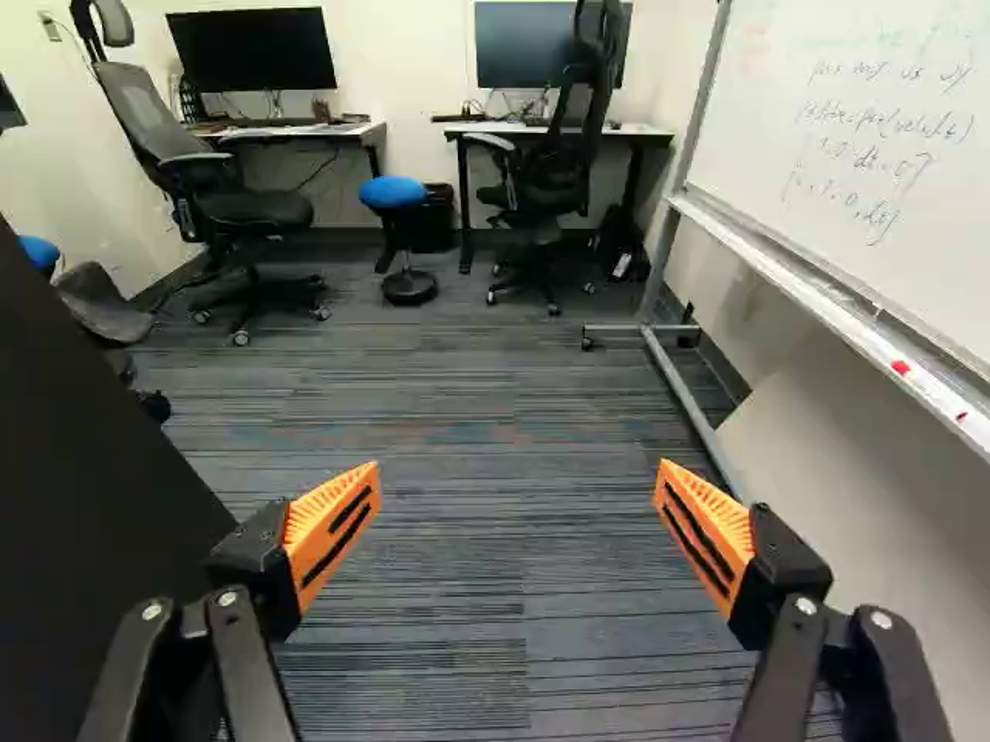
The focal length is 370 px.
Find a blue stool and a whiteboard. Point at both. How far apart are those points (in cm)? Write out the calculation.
Blue stool: pixel (393, 197), depth ≈ 167.8 cm
Whiteboard: pixel (843, 138), depth ≈ 68.2 cm
Gap in the image plane ≈ 123.5 cm
Depth gap = 167.8 − 68.2 = 99.6 cm
Straight-line distance = √(gap in the image plane² + depth gap²) = √(123.5² + 99.6²) = 158.7 cm
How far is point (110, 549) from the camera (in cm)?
55.0
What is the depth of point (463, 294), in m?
2.179
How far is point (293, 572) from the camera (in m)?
0.120
